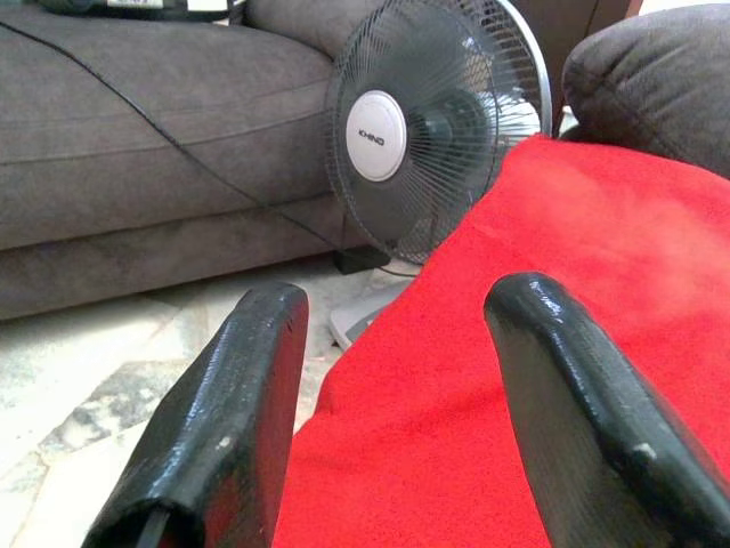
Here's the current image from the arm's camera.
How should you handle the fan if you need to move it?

Switch it off, then hold its stand.

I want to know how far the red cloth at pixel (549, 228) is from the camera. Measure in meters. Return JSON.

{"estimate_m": 0.334}

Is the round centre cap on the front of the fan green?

No, the cap is white.

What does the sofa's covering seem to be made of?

It looks like a soft, suede-like fabric.

